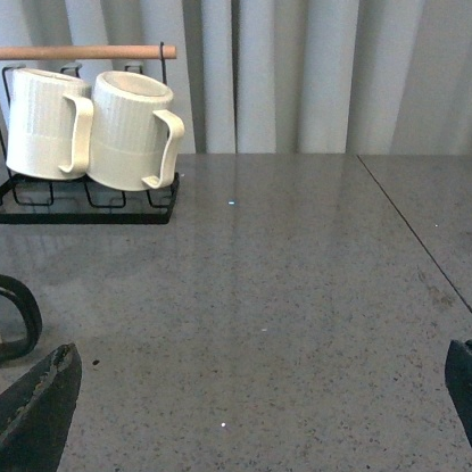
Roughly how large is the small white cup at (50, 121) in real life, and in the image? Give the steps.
Actual size ≈ 10.3 cm
Edges: (46, 179), (54, 73)
Size in pixels = √((54 − 46)² + (179 − 73)²) = 106 px
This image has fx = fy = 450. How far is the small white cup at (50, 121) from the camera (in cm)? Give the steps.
Distance from the camera = focal length × actual size ÷ size in pixels = 450 × 10.3 ÷ 106 = 43.7 cm
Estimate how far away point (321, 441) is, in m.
0.262
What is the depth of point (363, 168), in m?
0.659
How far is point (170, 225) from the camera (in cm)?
50.6
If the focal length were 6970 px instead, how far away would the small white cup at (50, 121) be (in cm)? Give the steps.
Distance from the camera = focal length × actual size ÷ size in pixels = 6970 × 10.3 ÷ 106 = 677.3 cm
